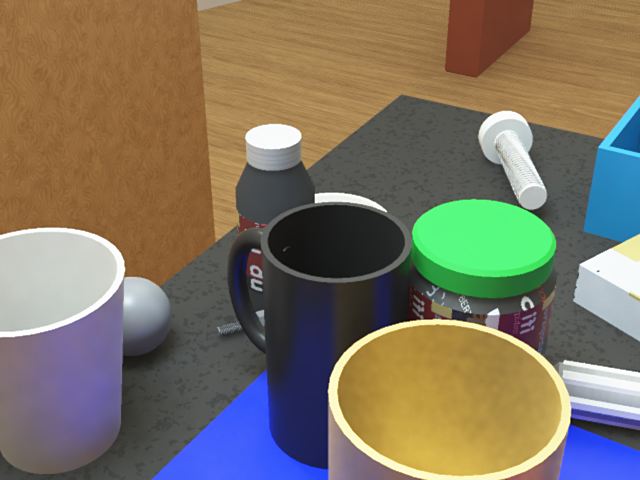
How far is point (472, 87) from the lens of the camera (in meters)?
2.748

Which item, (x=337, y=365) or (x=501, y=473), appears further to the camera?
(x=337, y=365)

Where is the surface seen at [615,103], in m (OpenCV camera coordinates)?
(0.860, -0.397, 2.644)

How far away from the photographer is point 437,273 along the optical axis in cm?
39.6

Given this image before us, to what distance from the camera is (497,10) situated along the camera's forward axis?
2.802 m

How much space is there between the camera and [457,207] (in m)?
0.430

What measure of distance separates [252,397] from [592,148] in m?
0.377

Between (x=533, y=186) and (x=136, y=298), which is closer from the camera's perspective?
(x=136, y=298)

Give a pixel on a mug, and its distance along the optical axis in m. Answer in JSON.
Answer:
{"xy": [318, 306], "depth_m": 0.376}

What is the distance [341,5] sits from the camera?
134.34 inches

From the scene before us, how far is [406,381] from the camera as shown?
374 mm

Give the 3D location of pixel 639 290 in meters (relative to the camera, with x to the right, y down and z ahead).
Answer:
(0.176, 0.028, 0.501)

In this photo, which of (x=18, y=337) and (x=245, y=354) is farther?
(x=245, y=354)

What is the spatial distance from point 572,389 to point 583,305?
102 mm

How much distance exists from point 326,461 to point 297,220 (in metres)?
0.113

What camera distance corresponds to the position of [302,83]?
277.9 centimetres

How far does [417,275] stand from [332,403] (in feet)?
0.351

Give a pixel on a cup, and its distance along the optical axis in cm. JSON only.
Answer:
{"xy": [63, 358], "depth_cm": 38.3}

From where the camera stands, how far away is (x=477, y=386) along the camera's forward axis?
0.371 m
